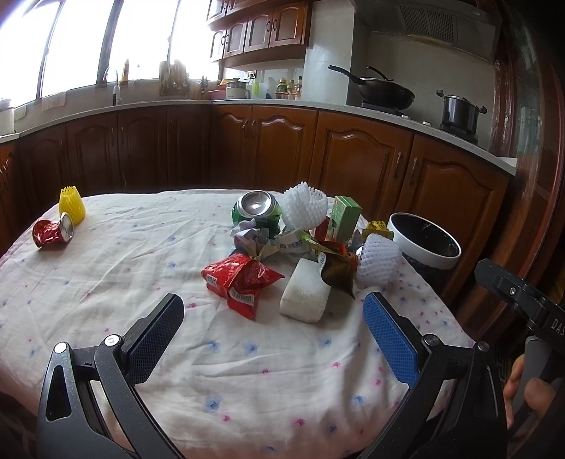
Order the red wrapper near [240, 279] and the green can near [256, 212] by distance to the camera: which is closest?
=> The red wrapper
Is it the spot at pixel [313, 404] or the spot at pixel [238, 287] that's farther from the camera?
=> The spot at pixel [238, 287]
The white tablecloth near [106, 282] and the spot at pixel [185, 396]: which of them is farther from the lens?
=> The white tablecloth near [106, 282]
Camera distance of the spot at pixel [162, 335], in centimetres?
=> About 8.1 centimeters
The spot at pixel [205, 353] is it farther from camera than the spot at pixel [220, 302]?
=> No
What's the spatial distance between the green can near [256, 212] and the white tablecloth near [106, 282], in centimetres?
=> About 24.2 centimeters
